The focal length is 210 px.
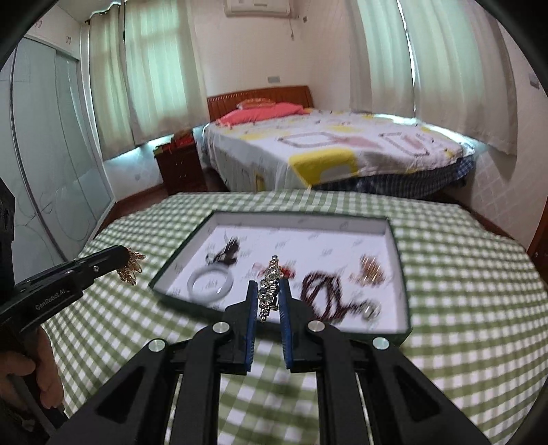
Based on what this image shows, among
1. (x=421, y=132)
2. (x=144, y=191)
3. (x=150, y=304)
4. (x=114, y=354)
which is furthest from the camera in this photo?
(x=144, y=191)

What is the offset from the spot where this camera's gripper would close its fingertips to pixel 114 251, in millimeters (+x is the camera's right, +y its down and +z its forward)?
(-134, -22, 19)

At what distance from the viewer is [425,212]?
40.0 centimetres

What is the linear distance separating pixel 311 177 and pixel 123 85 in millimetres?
2425

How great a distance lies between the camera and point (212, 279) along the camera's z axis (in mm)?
307

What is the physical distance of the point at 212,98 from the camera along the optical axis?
2026 mm

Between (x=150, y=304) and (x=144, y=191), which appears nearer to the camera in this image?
(x=150, y=304)

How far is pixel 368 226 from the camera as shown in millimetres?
330

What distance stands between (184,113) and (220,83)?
58.2 centimetres

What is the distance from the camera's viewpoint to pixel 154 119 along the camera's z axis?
185.2 centimetres

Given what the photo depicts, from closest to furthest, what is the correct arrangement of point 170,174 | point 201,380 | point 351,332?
1. point 201,380
2. point 351,332
3. point 170,174

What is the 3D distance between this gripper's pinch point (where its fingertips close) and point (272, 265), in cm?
2.2

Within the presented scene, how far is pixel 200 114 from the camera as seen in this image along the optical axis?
201.3cm

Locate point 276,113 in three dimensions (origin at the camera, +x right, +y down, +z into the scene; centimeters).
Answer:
(9.6, -125.5, 189.7)

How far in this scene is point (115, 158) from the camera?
1.93 metres

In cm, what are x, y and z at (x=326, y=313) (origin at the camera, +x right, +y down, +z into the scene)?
(7.0, 9.2, 22.8)

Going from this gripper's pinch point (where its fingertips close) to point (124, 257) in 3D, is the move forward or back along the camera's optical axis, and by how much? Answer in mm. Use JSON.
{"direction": "forward", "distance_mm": 29}

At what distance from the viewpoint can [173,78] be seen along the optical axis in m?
1.70

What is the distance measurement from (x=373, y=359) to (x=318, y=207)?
41.2cm

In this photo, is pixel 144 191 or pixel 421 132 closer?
pixel 421 132

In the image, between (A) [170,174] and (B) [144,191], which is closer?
(A) [170,174]

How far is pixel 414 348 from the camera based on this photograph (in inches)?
6.53

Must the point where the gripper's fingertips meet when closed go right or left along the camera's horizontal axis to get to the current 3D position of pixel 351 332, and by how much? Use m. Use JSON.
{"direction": "right", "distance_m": 0.081}

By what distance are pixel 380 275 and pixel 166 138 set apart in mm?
2551

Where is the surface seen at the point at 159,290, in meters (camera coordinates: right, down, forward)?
(-0.146, 0.075, 0.251)

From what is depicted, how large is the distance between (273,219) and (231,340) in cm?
32.3

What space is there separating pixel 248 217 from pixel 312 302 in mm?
214
